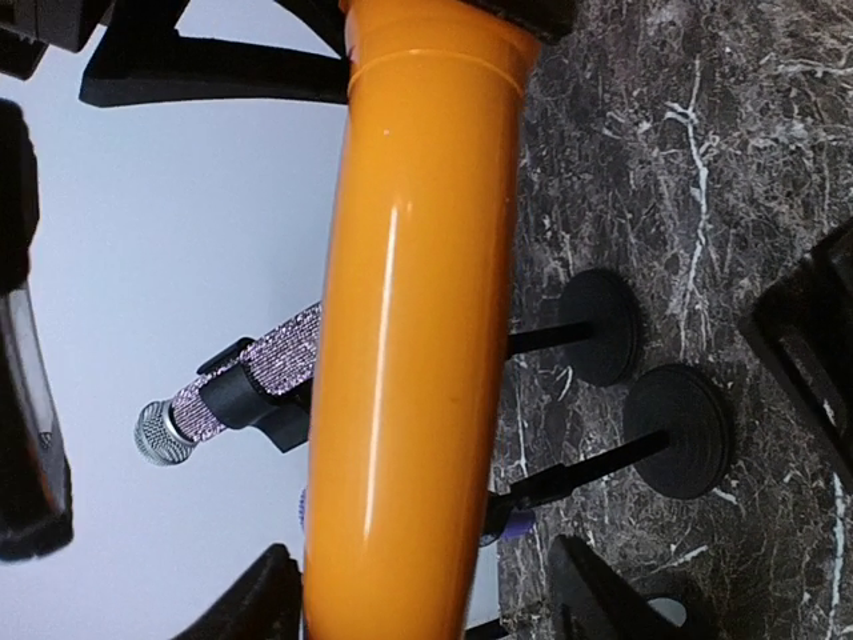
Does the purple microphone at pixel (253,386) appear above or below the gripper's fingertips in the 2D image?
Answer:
above
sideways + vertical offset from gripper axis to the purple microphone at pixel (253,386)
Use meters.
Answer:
0.103 left / 0.058 down
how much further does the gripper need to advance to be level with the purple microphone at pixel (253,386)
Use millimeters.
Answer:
166
